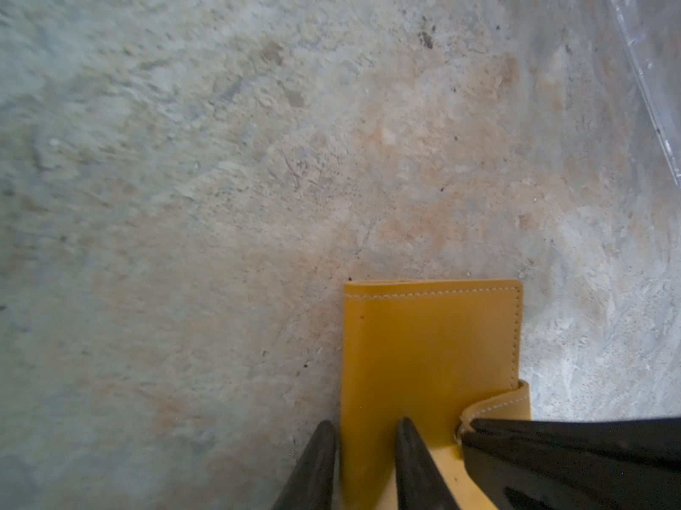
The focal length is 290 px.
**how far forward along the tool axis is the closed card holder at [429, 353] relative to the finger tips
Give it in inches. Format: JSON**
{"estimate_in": 0.4}

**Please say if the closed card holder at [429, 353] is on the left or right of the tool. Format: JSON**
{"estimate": "right"}

